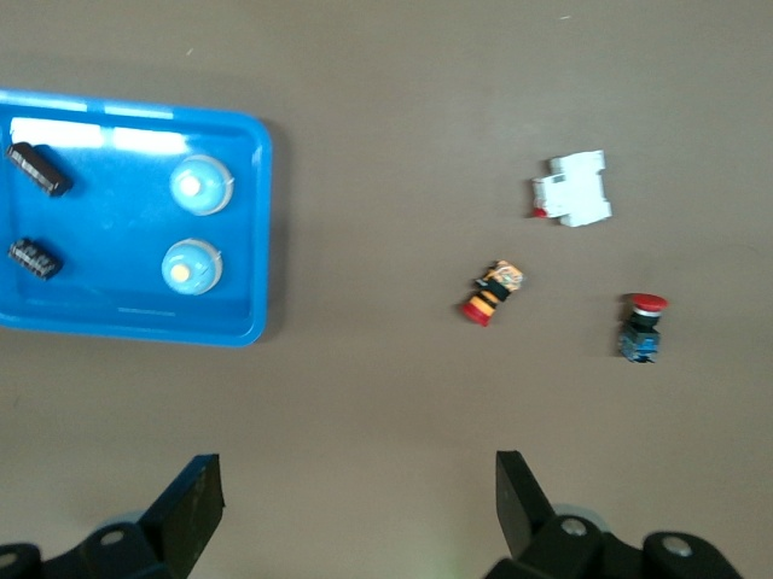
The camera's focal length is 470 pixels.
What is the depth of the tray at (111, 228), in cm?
53.8
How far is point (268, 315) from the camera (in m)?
0.58
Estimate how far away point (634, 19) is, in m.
0.49
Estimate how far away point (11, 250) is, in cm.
52.8
